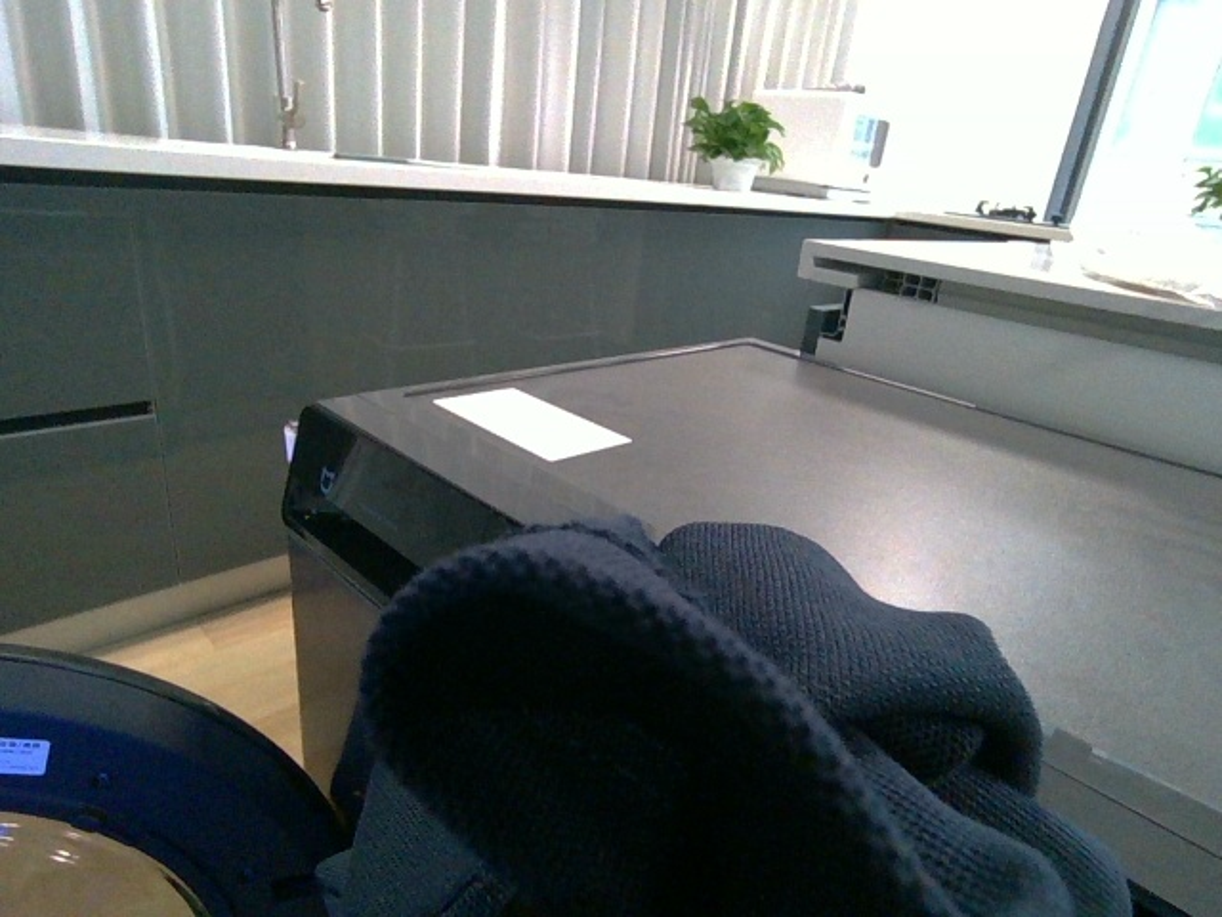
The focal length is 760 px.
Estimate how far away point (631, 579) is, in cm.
6.7
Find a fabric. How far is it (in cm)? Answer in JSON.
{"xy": [867, 791], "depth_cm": 6.5}
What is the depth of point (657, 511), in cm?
42.3
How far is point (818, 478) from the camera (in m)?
0.509
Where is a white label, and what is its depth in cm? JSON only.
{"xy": [516, 415], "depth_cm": 52.9}
